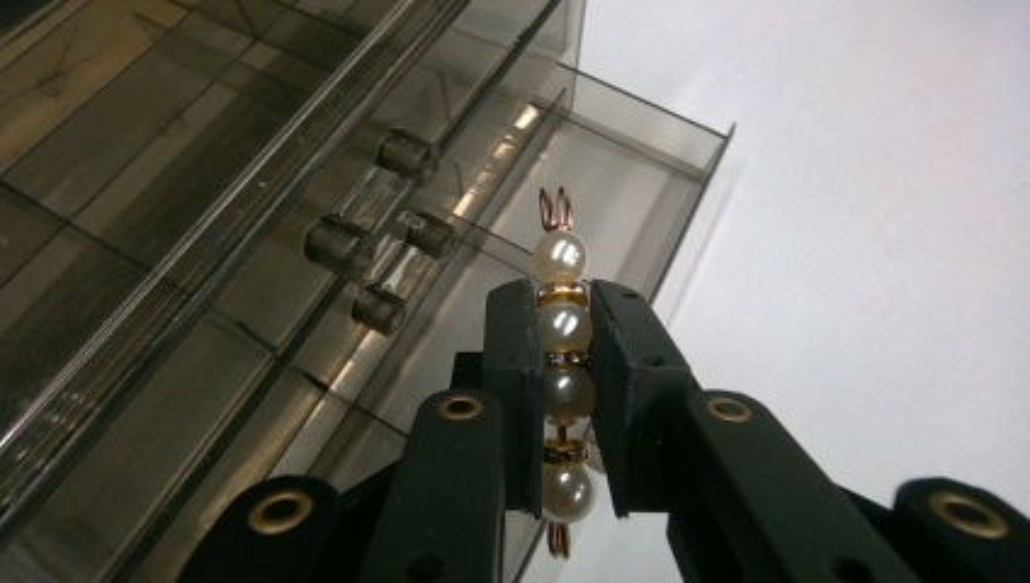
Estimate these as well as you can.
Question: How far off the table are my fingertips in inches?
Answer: 3.0 inches

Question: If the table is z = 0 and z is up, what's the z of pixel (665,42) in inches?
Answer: 0.0 inches

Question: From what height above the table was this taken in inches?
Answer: 7.2 inches

